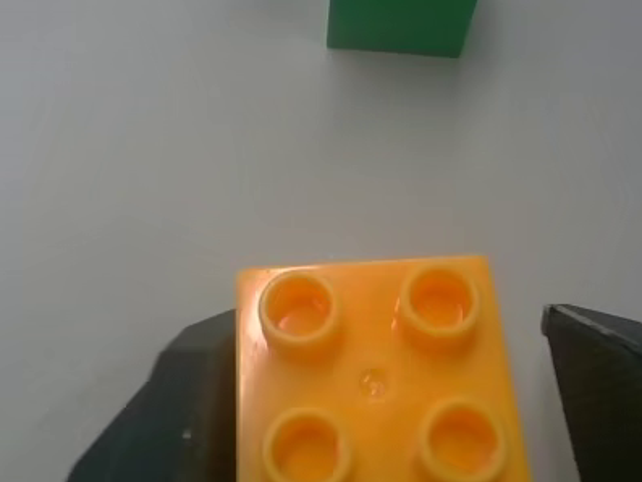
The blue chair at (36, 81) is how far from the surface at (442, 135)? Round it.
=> I can't see the blue chair here.
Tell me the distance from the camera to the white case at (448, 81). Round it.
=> This image doesn't seem to have a white case in it.
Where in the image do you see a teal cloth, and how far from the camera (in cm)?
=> I'd need a view that shows the teal cloth, and this one doesn't.
